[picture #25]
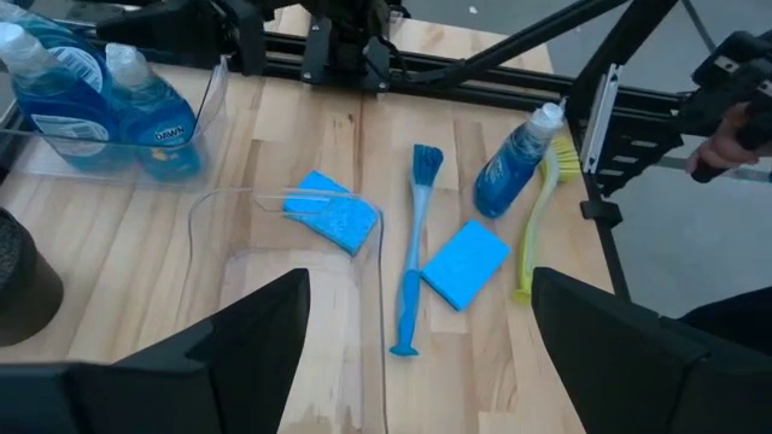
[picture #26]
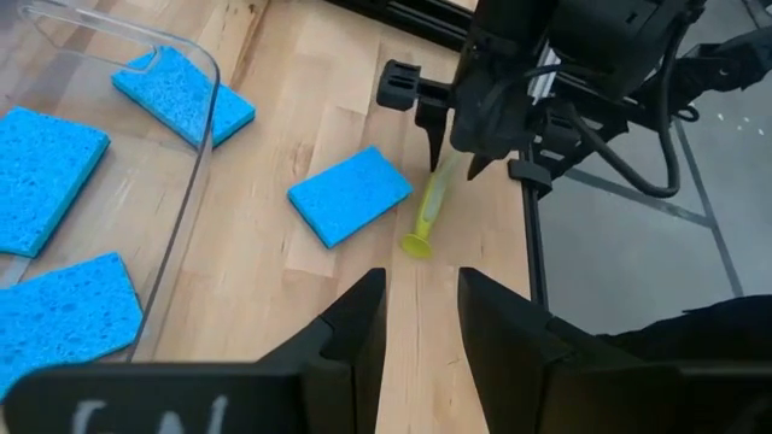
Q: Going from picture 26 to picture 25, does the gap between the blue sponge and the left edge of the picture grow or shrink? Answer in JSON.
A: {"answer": "grow"}
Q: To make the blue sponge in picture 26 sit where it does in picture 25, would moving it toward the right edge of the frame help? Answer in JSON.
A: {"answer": "yes"}
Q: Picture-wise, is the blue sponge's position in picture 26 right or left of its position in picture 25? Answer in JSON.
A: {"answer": "left"}
